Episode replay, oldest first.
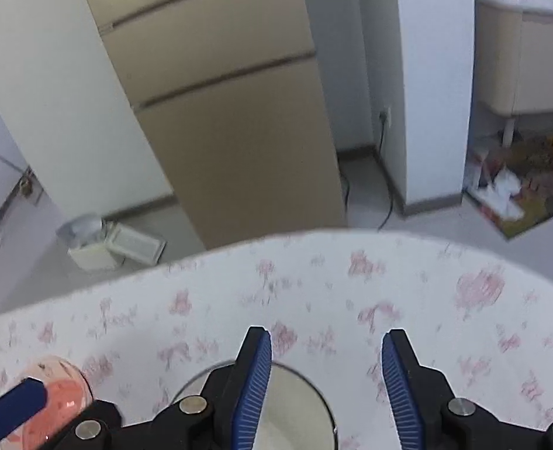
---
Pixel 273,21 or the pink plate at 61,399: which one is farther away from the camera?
pixel 273,21
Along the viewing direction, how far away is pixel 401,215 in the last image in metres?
1.353 m
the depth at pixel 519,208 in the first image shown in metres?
1.214 m
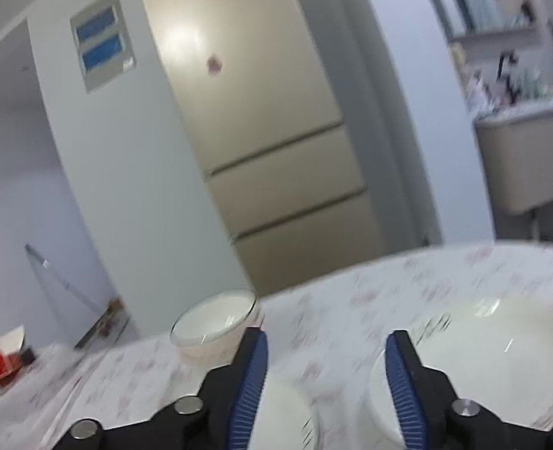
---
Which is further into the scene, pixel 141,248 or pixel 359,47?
pixel 141,248
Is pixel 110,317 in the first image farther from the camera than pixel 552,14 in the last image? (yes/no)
no
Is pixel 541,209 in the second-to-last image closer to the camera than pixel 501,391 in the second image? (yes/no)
no
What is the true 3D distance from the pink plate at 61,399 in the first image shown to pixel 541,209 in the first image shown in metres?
1.593 m
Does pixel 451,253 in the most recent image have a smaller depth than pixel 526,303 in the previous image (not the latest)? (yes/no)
no
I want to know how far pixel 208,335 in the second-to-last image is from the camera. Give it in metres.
0.325 m
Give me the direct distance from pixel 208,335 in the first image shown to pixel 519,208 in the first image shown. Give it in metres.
1.383 m
